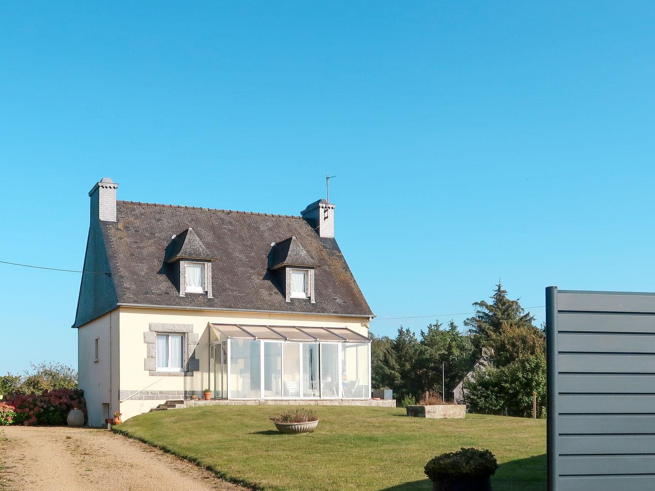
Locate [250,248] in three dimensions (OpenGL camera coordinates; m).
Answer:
(-3.02, -0.13, -29.47)

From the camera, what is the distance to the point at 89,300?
28971mm

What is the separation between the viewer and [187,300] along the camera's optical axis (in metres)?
26.3

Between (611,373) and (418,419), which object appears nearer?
(611,373)

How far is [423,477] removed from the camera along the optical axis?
36.3ft

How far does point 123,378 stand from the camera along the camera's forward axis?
80.6 ft

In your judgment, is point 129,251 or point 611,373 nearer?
point 611,373

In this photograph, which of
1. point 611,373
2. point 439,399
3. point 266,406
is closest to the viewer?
point 611,373

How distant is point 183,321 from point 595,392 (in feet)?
68.0

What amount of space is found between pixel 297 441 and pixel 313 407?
23.7ft

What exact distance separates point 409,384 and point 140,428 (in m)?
37.8

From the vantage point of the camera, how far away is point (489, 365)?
34.8 meters

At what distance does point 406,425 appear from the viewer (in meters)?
19.1

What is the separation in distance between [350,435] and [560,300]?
35.2 ft

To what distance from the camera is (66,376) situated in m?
37.5

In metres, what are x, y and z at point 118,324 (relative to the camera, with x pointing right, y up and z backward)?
(-7.01, -2.65, -24.93)

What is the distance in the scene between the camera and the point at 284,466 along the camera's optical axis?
492 inches

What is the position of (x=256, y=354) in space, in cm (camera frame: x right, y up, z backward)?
(-247, -379, -2590)

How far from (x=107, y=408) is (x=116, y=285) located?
429cm

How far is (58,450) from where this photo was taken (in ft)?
52.9

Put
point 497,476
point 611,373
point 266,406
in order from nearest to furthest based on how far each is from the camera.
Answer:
point 611,373 → point 497,476 → point 266,406

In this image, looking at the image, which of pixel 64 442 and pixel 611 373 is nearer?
pixel 611 373

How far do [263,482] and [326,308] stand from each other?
17.5m
